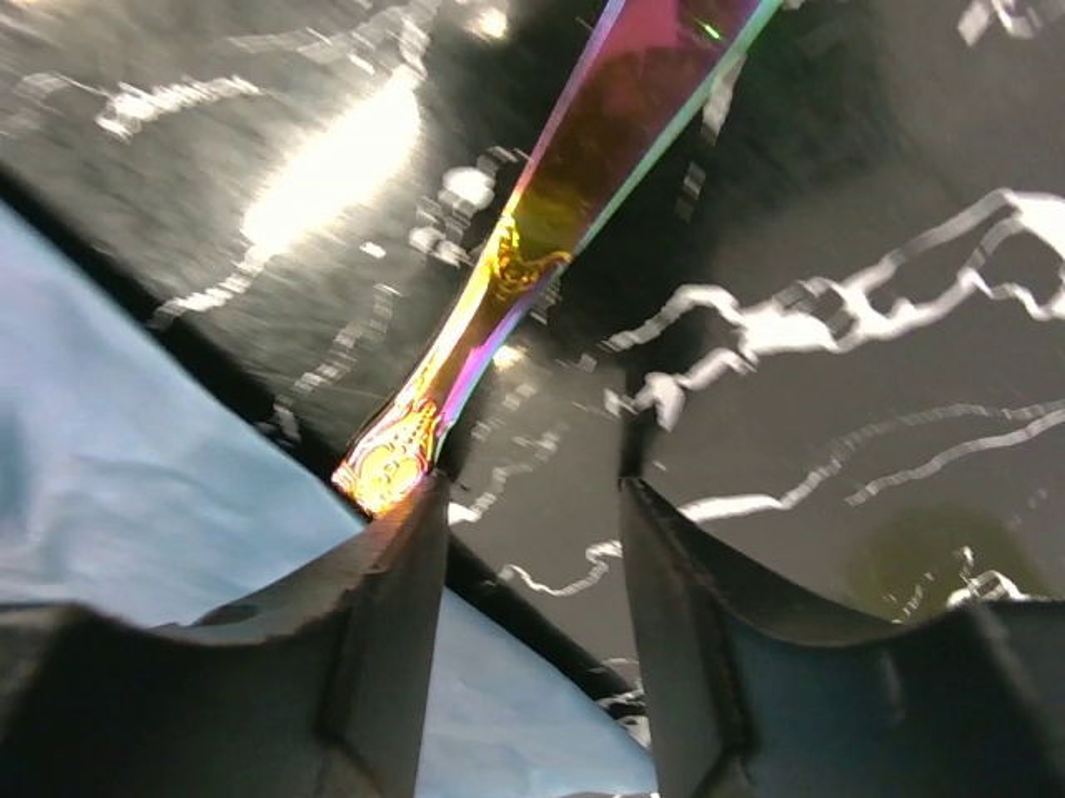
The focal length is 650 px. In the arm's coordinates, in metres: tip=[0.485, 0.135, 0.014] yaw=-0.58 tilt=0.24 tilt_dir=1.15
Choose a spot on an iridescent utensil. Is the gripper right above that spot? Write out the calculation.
Iridescent utensil: pixel (653, 59)
Where the gripper would land: (531, 479)
Offset right in the picture ≈ 0.020 m
Offset up in the picture ≈ 0.088 m
Picture right, in the arm's axes = (cos(yaw), sin(yaw)) = (cos(-0.58), sin(-0.58)) = (0.836, -0.548)
Picture up, in the arm's axes = (-sin(yaw), cos(yaw)) = (0.548, 0.836)
Move = offset right × picture right + offset up × picture up = 0.020 × (0.836, -0.548) + 0.088 × (0.548, 0.836) = (0.065, 0.063) m
Goal = tip + move = (0.485, 0.135) + (0.065, 0.063) = (0.550, 0.198) m
Distance to move = √(0.065² + 0.063²) = 0.091 m
Lined up (within 0.02 m)? 0.091 ≥ 0.02, so no
